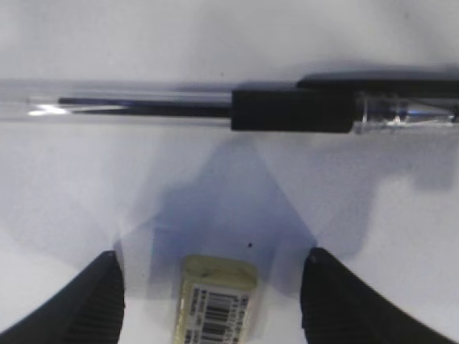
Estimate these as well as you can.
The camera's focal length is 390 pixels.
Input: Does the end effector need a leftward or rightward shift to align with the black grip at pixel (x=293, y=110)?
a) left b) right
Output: b) right
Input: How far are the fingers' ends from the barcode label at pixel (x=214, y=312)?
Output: 1.5 cm
